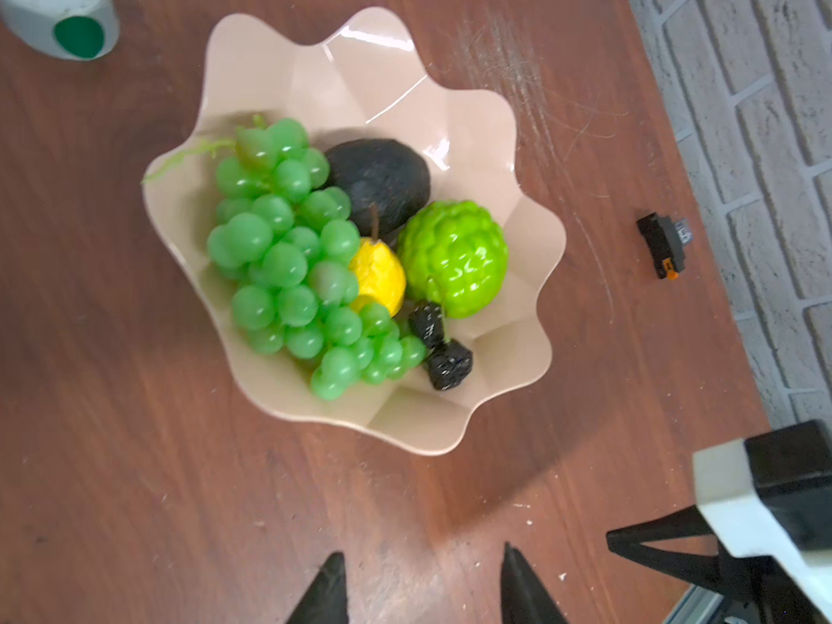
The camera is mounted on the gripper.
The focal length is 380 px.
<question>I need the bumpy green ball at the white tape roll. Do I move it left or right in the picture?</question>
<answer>left</answer>
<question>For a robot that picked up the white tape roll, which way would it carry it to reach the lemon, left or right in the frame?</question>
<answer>right</answer>
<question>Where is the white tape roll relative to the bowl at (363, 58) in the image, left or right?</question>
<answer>left</answer>
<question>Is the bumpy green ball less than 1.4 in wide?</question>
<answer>No.</answer>
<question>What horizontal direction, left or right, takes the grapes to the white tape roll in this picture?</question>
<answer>left</answer>
